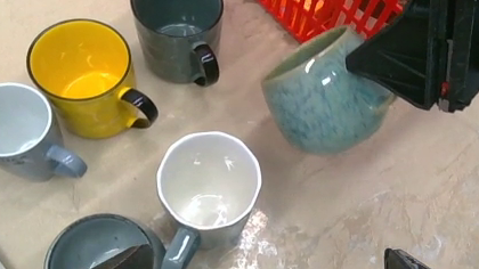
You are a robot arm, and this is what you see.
Prompt: In a mirrored copy of this image, which would be further left, the curved handle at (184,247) or the yellow mug at (80,57)?
Response: the curved handle

Prompt: To stop the dark grey mug at (176,0) from being pushed sideways into the yellow mug at (80,57), which side of the dark grey mug at (176,0) should a stopper go on, right or left, as the camera sees it?
Response: left

